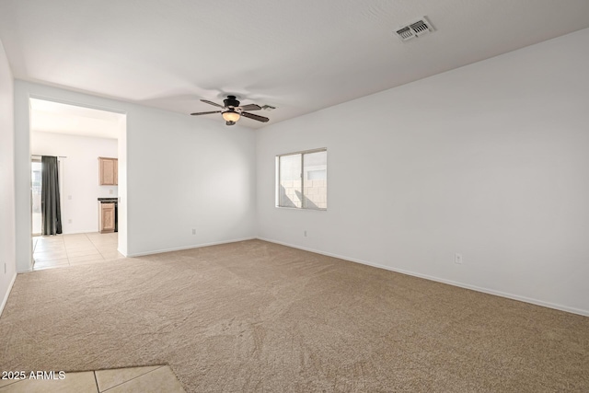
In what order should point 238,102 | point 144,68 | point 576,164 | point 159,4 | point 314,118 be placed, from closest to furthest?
1. point 159,4
2. point 576,164
3. point 144,68
4. point 238,102
5. point 314,118

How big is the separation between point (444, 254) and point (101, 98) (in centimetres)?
599

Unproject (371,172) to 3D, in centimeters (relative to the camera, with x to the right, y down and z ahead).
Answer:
(128, -40, 447)

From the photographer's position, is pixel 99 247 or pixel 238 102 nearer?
pixel 238 102

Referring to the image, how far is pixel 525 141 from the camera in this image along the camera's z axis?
304 centimetres

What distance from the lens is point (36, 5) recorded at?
2.35 metres

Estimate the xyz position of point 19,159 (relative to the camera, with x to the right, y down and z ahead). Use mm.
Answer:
(-4048, -543, 3953)

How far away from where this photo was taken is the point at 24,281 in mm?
3598

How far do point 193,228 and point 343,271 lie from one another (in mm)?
3396

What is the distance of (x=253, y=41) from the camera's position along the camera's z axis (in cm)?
288

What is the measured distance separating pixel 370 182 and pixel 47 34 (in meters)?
4.43

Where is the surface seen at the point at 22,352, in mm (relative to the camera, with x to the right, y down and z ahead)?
(-2042, 1174, 2014)

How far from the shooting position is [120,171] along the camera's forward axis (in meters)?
5.31

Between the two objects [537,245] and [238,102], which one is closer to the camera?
[537,245]

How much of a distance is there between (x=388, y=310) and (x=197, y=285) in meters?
2.35

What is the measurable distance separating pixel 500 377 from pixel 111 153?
9.88 metres

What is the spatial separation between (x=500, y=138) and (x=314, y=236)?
3384mm

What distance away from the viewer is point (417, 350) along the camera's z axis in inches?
82.1

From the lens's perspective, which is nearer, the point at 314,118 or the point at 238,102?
the point at 238,102

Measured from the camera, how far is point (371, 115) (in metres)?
4.47

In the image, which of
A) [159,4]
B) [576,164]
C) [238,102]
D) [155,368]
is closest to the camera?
[155,368]

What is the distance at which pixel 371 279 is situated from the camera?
3.78 meters

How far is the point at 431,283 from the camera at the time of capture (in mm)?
3641
